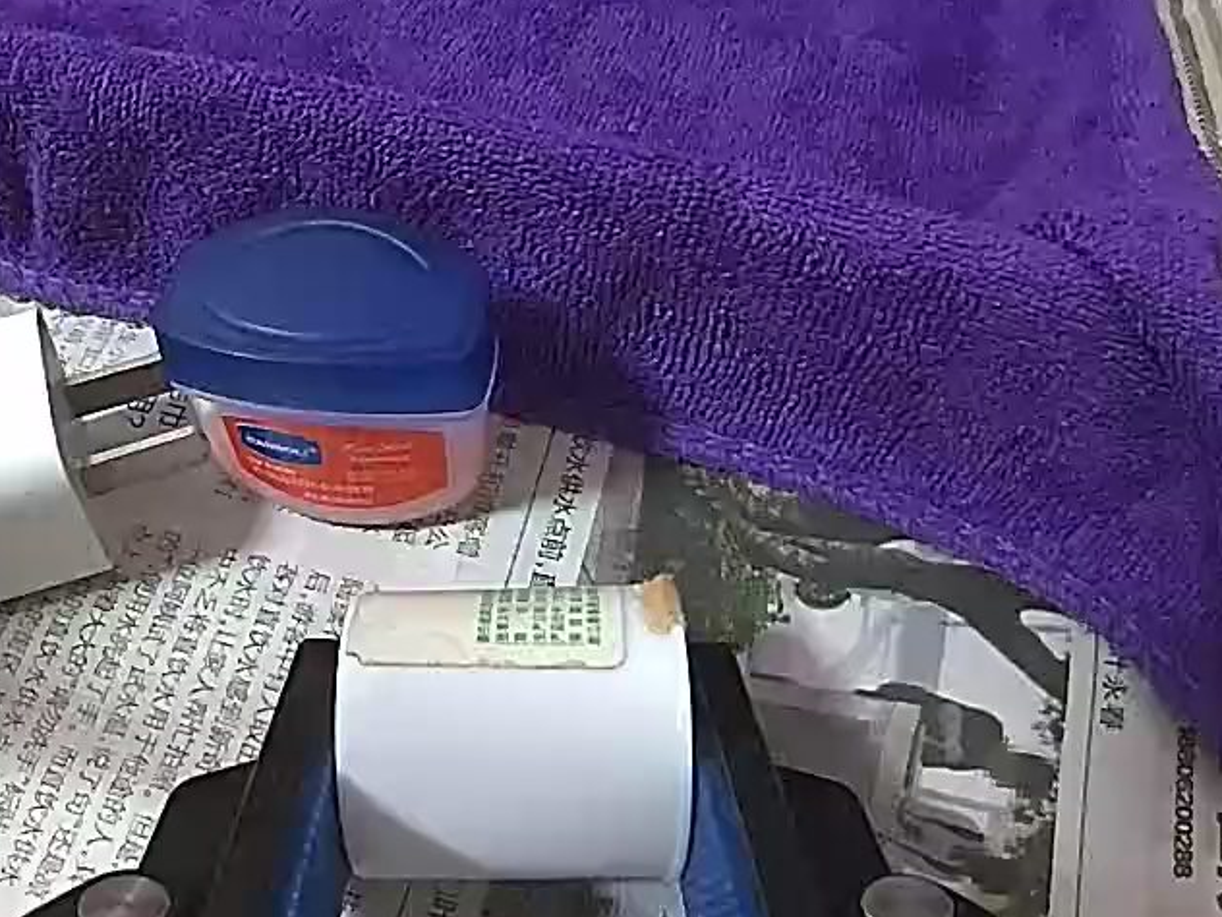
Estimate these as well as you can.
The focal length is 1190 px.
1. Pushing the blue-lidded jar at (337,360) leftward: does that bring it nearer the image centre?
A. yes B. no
B
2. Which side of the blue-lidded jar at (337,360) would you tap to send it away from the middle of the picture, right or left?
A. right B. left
A
